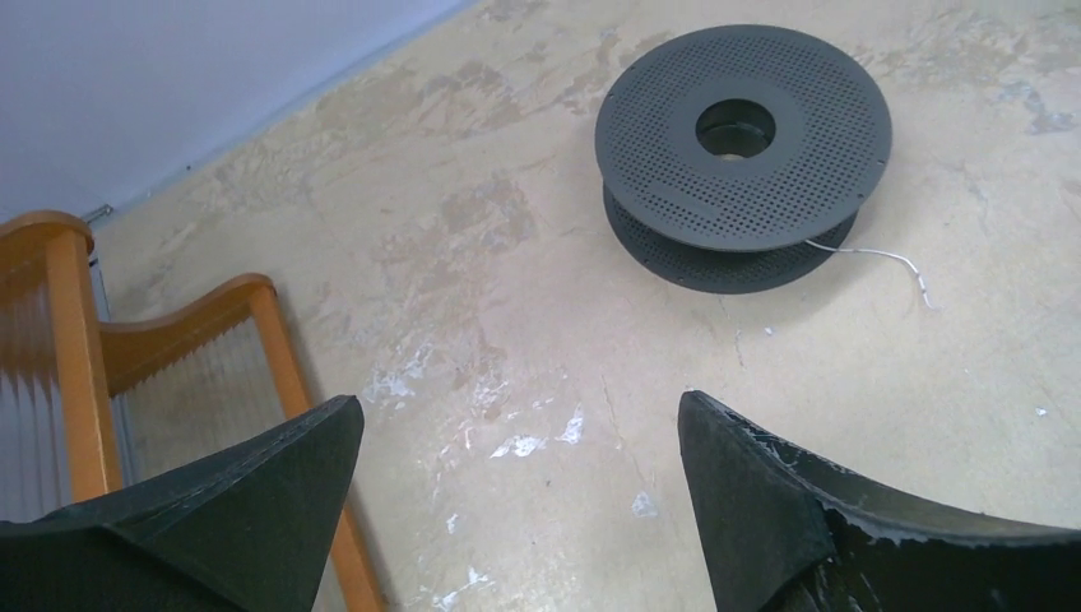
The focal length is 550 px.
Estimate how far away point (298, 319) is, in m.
0.47
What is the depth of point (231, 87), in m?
0.57
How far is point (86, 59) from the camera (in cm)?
49.6
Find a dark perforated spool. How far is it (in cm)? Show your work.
Pixel: (748, 89)
Opposite edges: (604, 183), (890, 131)
Size in the image = sqrt((890 - 604)^2 + (183 - 131)^2) = 291 px
Real size: about 19.1 cm
Depth = focal length * real size / size in the image = 550 * 19.1 / 291 = 36.1 cm
